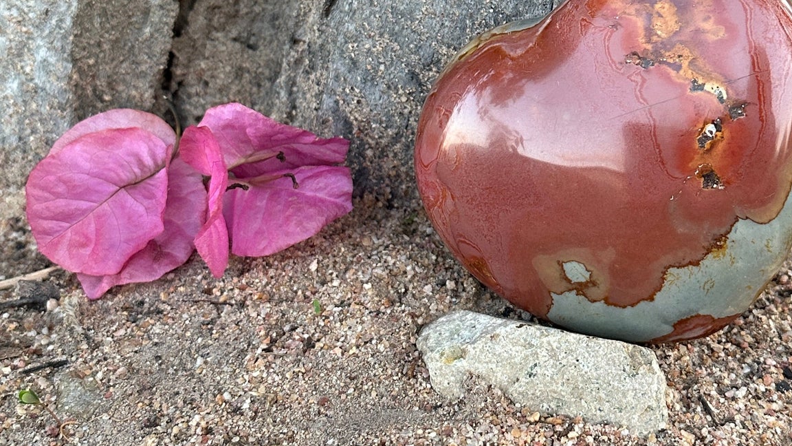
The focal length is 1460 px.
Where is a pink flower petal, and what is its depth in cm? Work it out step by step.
Position in the image: (214, 168)
Edges: (200, 126), (220, 275)
Size in pixels = sqrt((220 - 200)^2 + (275 - 126)^2) = 150 px
Actual size ≈ 3.3 cm
Distance from the camera = focal length * actual size / size in pixels = 1460 * 3.3 / 150 = 32.1 cm
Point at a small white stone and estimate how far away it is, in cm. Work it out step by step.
Position in the image: (546, 369)
Edges: (417, 339), (663, 397)
Size in pixels = sqrt((663 - 417)^2 + (397 - 339)^2) = 253 px
Actual size ≈ 5.3 cm
Distance from the camera = focal length * actual size / size in pixels = 1460 * 5.3 / 253 = 30.6 cm
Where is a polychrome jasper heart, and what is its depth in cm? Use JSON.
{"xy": [630, 149], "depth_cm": 29.3}
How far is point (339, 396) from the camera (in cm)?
31.3
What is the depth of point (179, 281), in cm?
34.7
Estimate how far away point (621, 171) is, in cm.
29.4
